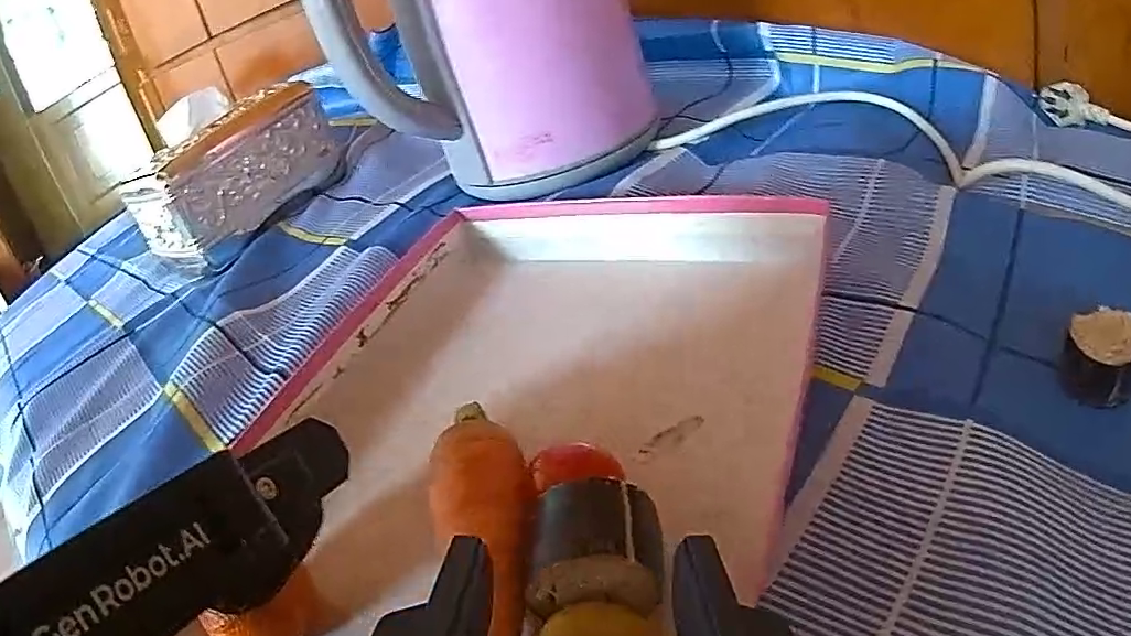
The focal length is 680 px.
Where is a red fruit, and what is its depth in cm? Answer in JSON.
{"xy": [577, 461], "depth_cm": 19.1}
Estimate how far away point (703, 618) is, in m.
0.09
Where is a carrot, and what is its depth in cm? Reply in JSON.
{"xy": [475, 485], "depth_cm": 18.8}
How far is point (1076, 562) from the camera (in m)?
0.15
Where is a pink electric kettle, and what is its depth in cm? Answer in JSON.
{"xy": [484, 1], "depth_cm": 33.0}
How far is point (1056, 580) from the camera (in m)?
0.15
